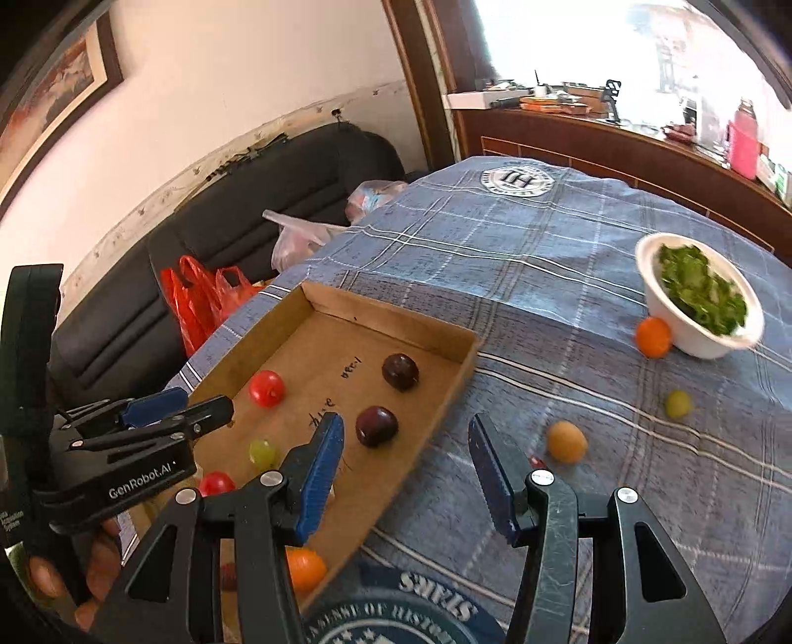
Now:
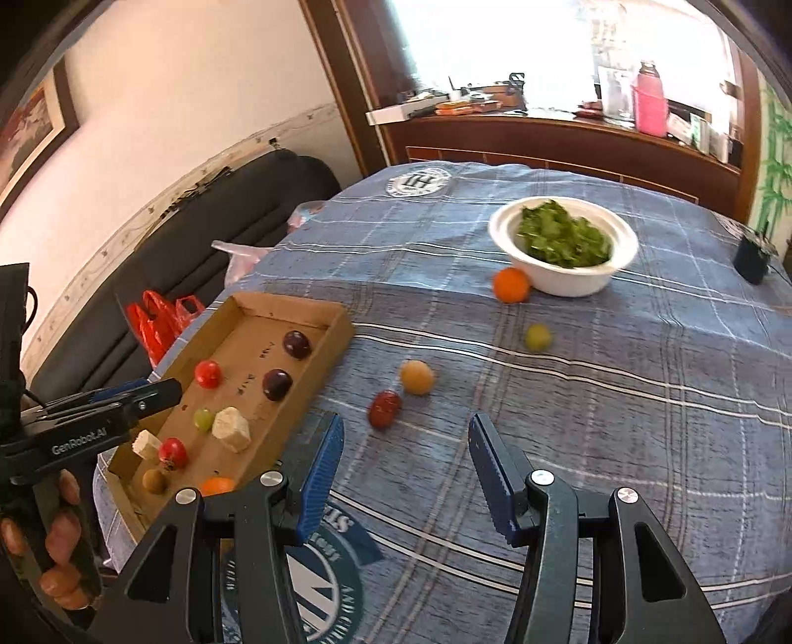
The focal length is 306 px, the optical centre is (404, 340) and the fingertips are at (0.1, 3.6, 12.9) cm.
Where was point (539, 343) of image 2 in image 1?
[679, 411]
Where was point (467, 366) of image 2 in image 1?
[615, 432]
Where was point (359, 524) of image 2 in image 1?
[485, 611]
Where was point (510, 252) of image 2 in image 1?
[660, 299]
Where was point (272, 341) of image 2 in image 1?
[358, 356]
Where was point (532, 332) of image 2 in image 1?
[676, 397]
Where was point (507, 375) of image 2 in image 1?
[650, 446]
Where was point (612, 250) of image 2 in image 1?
[746, 317]
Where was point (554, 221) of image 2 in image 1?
[700, 273]
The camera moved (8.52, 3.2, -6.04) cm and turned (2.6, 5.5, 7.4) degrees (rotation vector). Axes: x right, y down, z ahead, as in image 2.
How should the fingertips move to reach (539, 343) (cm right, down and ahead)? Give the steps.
Match in image 1: (679, 411)
Lens distortion: too large to triangulate
Estimated depth ≈ 22.6 cm
Right of the camera ≈ 10.7 cm
Down from the camera ≈ 0.2 cm
From the fingertips = (right, down, depth) - fingertips = (10.7, 0.2, 22.6) - (0.1, 3.6, 12.9) = (10.6, -3.4, 9.7) cm
Would the fingertips close on that exact spot? no
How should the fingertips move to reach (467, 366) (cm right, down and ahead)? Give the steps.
Match in image 1: (615, 432)
Lens distortion: too large to triangulate
Estimated depth ≈ 23.9 cm
Right of the camera ≈ 5.1 cm
Down from the camera ≈ 2.0 cm
From the fingertips = (right, down, depth) - fingertips = (5.1, 2.0, 23.9) - (0.1, 3.6, 12.9) = (5.0, -1.6, 11.0) cm
Would the fingertips close on that exact spot? no
